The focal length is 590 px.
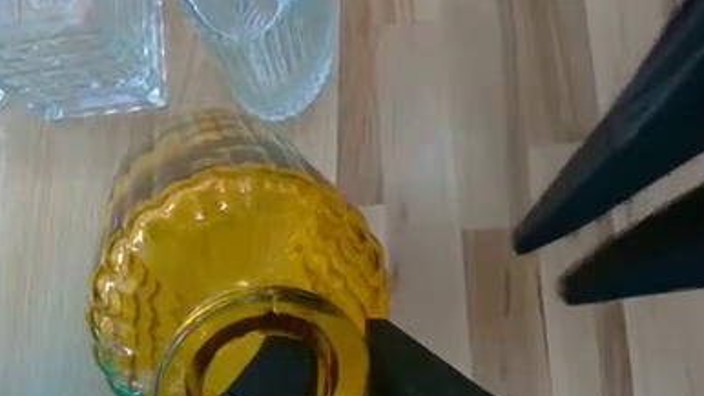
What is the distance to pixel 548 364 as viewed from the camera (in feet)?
1.137

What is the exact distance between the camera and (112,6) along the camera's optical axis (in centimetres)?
18.0

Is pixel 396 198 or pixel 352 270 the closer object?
pixel 352 270

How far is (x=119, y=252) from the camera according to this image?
0.332 ft

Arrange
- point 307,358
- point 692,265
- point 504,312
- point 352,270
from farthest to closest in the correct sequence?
point 504,312, point 692,265, point 352,270, point 307,358

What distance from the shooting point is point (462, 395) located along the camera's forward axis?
7.4 cm

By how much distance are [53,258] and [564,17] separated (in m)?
0.333

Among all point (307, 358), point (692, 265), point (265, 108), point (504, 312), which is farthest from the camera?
point (504, 312)

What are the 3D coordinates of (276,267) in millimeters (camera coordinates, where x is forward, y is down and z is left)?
(102, 12, 13)

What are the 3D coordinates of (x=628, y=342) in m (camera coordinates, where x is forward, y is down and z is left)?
(0.349, 0.083, -0.157)

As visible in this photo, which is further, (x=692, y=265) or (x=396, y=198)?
(x=396, y=198)

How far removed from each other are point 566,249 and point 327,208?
284 mm

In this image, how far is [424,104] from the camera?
384mm

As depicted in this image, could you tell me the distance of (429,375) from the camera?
0.081 meters

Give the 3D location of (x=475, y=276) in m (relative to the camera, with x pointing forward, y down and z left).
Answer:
(0.359, 0.047, -0.072)

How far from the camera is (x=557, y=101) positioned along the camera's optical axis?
15.05 inches

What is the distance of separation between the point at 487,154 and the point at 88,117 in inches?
9.35

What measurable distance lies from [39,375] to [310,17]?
6.43 inches

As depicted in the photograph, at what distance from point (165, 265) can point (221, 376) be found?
2.2cm

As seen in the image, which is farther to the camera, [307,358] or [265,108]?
[265,108]

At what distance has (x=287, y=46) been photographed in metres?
0.186

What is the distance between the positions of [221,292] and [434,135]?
295 millimetres

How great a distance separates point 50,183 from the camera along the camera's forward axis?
22.6 cm
